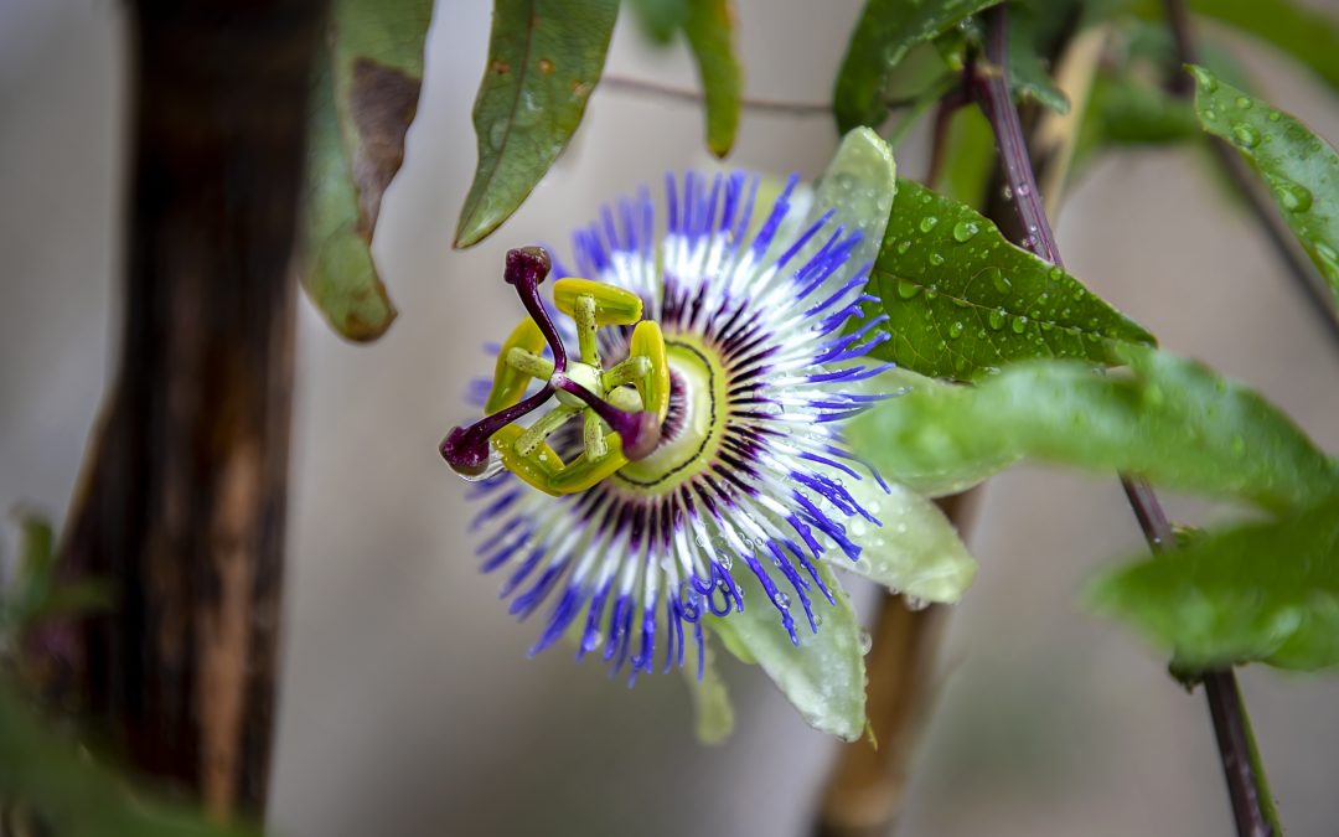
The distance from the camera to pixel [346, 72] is 7.2 in.
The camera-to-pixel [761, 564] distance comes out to 7.7 in.
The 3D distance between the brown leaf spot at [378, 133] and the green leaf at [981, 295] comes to 2.6 in.
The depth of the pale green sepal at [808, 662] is 7.6 in.
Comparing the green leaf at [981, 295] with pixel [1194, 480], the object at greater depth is the green leaf at [981, 295].
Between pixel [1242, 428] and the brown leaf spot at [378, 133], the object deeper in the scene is the brown leaf spot at [378, 133].
